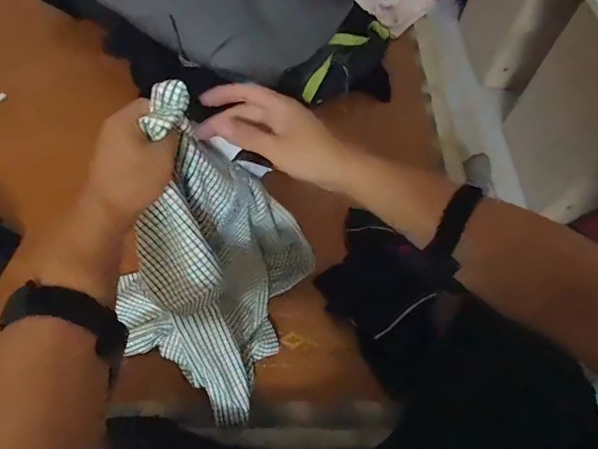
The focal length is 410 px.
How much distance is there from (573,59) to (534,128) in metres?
0.328

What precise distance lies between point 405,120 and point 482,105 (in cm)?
82.5

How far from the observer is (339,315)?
27.88 inches

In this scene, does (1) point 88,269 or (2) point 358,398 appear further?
(2) point 358,398

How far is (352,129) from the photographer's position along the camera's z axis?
0.979 meters

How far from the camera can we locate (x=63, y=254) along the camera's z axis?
10.92 inches

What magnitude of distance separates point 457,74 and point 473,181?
0.632m

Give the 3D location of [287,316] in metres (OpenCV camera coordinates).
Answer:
(-0.019, 0.155, 0.700)

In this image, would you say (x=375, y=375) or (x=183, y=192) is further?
(x=375, y=375)

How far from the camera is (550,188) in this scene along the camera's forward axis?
1414 mm

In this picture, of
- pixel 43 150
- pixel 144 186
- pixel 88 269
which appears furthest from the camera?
pixel 43 150

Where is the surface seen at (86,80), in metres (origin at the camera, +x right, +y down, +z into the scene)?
(-0.524, -0.355, 1.021)

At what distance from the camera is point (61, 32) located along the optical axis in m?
1.037

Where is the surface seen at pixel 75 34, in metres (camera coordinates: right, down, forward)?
(-0.558, -0.475, 1.037)

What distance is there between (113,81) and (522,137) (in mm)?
1216

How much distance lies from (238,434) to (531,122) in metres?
1.199

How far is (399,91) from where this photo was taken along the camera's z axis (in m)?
1.009

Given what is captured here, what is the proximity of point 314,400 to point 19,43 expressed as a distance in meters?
1.066

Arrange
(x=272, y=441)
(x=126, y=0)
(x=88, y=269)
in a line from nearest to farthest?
(x=88, y=269) → (x=272, y=441) → (x=126, y=0)

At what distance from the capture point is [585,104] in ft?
3.432

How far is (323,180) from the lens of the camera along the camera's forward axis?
41.1 cm

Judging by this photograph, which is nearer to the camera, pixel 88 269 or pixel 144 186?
pixel 88 269

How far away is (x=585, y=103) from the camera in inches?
41.04
